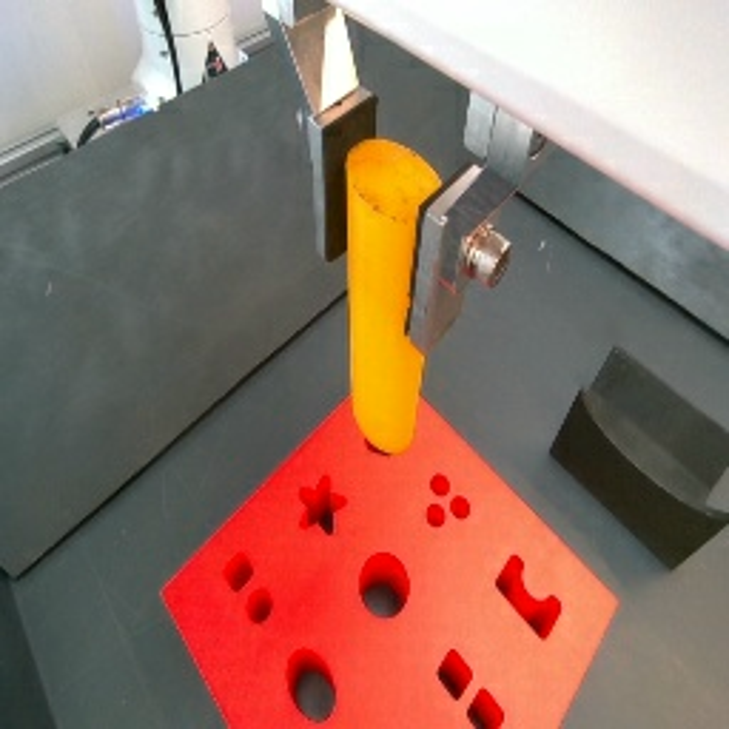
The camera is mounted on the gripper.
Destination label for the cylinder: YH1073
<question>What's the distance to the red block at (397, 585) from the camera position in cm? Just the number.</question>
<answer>34.8</answer>
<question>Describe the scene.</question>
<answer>A gripper holds a yellow-orange cylinder upright over a red board with holes of various shapes. The board sits on a dark grey surface with grey panels around it, and a dark block with a curved recess is on the right. Part of a white machine is visible at the top left.</answer>
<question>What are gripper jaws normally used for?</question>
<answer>Grasping and holding objects.</answer>
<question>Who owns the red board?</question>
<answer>I can't tell who owns it from the photo.</answer>
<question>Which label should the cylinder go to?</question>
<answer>The cylinder should go to YH1073.</answer>
